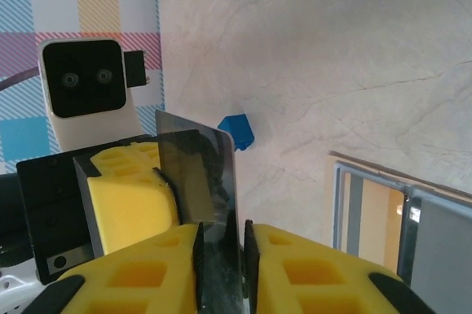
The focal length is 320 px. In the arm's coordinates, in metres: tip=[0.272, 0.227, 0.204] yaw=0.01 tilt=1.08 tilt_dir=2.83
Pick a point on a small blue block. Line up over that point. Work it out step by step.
Small blue block: pixel (236, 124)
Going straight down, the gripper lands at: (225, 239)
Gap right in the picture ≈ -0.283 m (measured parallel to the ground, though from here the point appears right of the landing spot)
Gap up in the picture ≈ -0.029 m (measured parallel to the ground, though from here the point appears above the landing spot)
Picture right, in the arm's axes = (cos(yaw), sin(yaw)) = (cos(0.01), sin(0.01)) = (1.000, 0.010)
Picture up, in the arm's axes = (-sin(yaw), cos(yaw)) = (-0.010, 1.000)
Move = gap right × picture right + gap up × picture up = -0.283 × (1.000, 0.010) + (-0.029) × (-0.010, 1.000) = (-0.283, -0.032) m
Target = tip + move = (0.272, 0.227) + (-0.283, -0.032) = (-0.011, 0.195) m
Distance to move = √((-0.283)² + (-0.032)²) = 0.285 m
Already lined up (within 0.02 m)? 0.285 ≥ 0.02, so no
